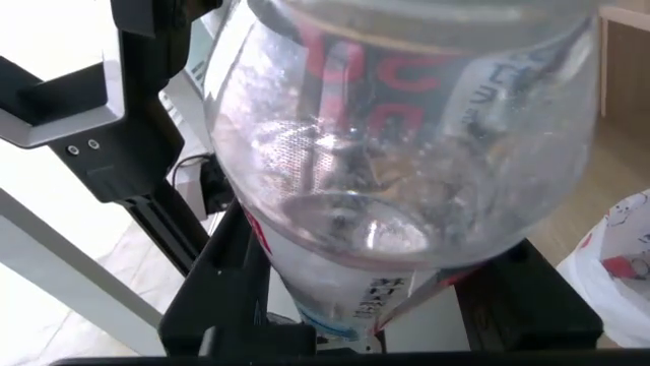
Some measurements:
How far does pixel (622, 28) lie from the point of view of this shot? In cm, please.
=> 64.3 cm
